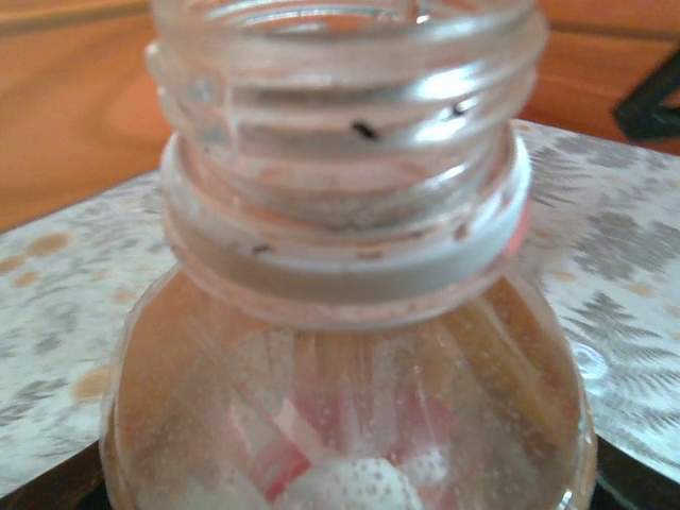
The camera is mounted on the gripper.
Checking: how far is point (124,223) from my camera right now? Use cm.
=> 45.1
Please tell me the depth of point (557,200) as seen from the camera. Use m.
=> 0.454
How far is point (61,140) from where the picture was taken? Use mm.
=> 492
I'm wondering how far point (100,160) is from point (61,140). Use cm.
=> 5.1
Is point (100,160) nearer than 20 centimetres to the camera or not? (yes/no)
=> No.
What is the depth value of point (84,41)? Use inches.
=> 18.4
